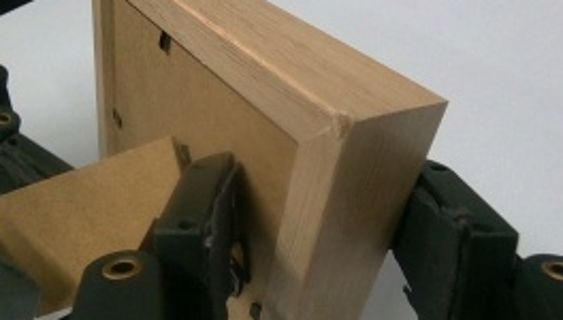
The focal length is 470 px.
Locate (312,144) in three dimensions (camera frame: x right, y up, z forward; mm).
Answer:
(4, 2, 69)

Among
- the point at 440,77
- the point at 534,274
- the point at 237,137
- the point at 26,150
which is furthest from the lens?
the point at 440,77

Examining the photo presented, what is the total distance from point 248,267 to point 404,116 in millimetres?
44

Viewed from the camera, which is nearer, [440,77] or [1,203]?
[1,203]

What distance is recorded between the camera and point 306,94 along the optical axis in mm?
69

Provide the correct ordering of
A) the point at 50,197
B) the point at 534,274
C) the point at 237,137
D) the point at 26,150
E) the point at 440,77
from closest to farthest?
the point at 534,274
the point at 237,137
the point at 50,197
the point at 26,150
the point at 440,77

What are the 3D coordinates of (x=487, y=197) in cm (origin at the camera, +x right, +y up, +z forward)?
(8.5, -1.6, 19.3)

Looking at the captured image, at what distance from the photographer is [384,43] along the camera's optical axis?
0.278 meters

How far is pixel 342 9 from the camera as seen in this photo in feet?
1.028

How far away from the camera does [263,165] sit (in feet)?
0.277

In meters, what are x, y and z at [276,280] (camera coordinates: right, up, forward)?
(-0.001, -0.021, 0.081)

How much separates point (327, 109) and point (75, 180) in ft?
0.298

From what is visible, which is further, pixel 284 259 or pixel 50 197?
pixel 50 197

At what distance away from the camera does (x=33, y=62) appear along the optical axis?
34.5 cm

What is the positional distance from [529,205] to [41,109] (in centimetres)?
28.4

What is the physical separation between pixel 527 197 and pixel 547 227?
0.015m

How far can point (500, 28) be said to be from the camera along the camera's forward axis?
0.876ft

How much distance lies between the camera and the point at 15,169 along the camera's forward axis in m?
0.146

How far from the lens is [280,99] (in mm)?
74

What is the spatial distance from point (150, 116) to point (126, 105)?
0.026m

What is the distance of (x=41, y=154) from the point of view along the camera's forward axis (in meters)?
0.151

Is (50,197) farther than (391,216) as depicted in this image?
Yes

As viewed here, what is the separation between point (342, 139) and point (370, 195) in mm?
16
